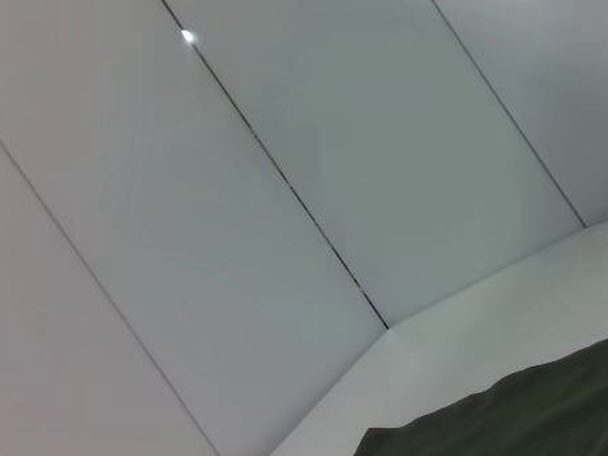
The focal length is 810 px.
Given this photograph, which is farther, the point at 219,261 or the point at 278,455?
the point at 219,261

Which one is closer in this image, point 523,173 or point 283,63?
point 523,173

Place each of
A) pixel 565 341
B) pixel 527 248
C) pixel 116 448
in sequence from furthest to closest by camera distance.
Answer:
pixel 527 248 → pixel 116 448 → pixel 565 341

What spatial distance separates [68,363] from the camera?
39.85 inches

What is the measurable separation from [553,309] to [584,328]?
117 mm

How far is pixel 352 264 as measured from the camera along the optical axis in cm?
136.5

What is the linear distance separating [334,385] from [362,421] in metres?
0.303

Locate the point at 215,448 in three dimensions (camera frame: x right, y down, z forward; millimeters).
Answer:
(-114, 288, 1088)

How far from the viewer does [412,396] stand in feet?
3.007

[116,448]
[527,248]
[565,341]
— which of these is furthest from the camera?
[527,248]

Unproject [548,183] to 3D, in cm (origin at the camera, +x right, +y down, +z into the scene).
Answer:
(34.2, -6.1, 111.4)

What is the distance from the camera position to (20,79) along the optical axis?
1.147 metres

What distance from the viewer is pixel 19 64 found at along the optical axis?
1.157 m

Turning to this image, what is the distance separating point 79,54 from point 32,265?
0.360m

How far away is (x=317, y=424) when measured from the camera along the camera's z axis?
1089mm

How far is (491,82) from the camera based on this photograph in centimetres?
111.1

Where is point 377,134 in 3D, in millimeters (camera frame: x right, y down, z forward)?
(114, -145, 1247)

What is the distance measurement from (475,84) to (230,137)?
430 millimetres

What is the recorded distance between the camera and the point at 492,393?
0.740 metres

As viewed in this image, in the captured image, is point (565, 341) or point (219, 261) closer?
point (565, 341)

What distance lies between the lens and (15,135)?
3.623 ft

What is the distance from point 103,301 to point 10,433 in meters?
0.206

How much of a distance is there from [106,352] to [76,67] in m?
0.435
